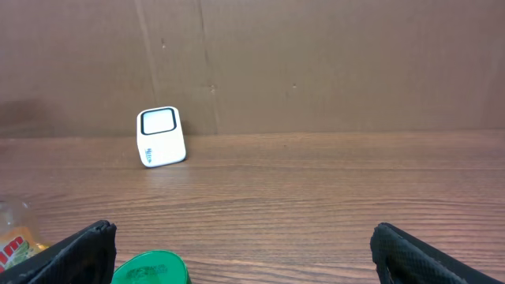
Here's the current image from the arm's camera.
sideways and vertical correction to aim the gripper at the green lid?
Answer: 7.7 cm to the left, then 10.9 cm down.
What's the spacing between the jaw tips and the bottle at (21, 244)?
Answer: 25.0 cm.
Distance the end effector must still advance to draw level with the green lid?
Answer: 7.3 cm.
